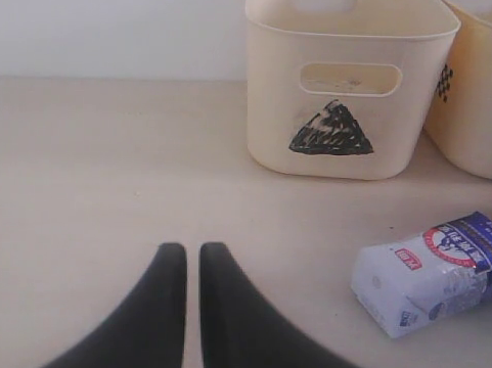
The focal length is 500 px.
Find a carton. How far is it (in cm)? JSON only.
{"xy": [439, 271], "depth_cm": 32.0}
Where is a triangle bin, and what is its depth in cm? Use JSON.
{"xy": [347, 74], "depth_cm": 52.1}
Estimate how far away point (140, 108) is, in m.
0.624
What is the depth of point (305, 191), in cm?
47.7
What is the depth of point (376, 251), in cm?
33.7
